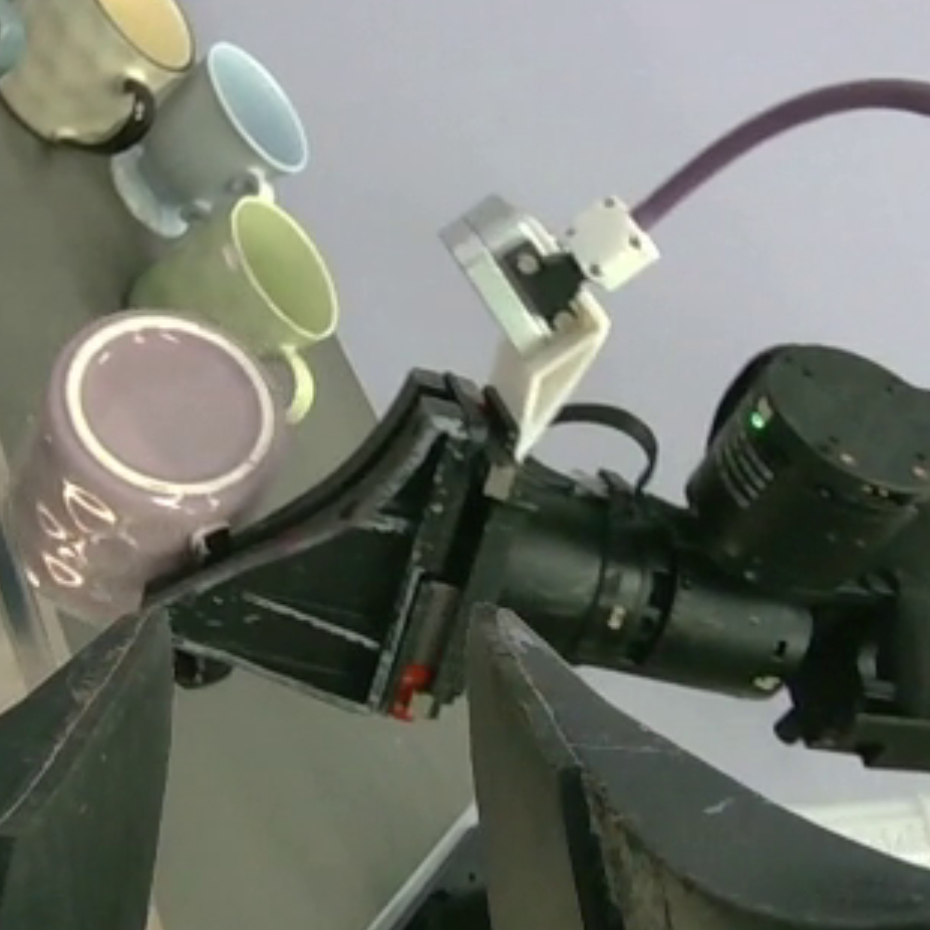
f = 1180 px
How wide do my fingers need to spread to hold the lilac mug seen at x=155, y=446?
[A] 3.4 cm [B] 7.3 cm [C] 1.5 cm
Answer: B
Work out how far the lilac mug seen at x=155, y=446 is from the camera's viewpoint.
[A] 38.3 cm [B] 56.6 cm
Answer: A
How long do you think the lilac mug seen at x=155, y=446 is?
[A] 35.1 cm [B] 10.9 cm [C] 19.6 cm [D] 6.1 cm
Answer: B
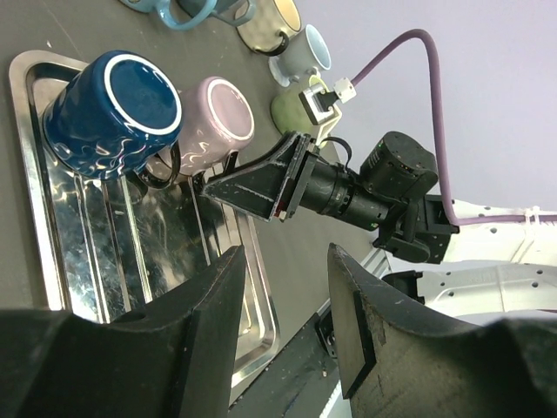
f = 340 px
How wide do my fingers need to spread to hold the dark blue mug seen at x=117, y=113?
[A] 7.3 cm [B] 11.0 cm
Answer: B
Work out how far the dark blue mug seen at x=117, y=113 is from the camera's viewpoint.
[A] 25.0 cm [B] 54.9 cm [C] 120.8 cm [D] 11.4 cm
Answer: A
